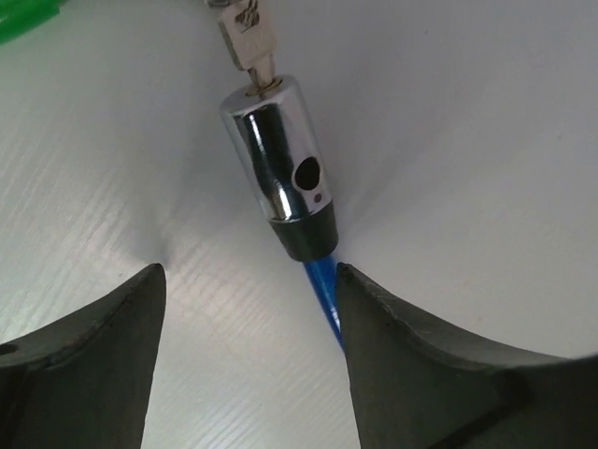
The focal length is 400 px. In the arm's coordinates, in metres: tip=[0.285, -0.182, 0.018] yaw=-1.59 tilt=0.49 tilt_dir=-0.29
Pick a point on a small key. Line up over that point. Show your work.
Small key: pixel (250, 56)
Where the gripper would land: (246, 259)
Offset right in the picture ≈ 0.000 m
Offset up in the picture ≈ 0.075 m
Picture right, in the arm's axes = (cos(yaw), sin(yaw)) = (cos(-1.59), sin(-1.59)) = (-0.019, -1.000)
Picture up, in the arm's axes = (-sin(yaw), cos(yaw)) = (1.000, -0.019)
Move = offset right · picture right + offset up · picture up = 0.000 · (-0.019, -1.000) + 0.075 · (1.000, -0.019) = (0.075, -0.001) m
Goal = tip + move = (0.285, -0.182) + (0.075, -0.001) = (0.360, -0.183) m
Length of the move = √(0.075² + (-0.001)²) = 0.075 m
Lined up before the move (within 0.02 m)? 0.075 ≥ 0.02, so no
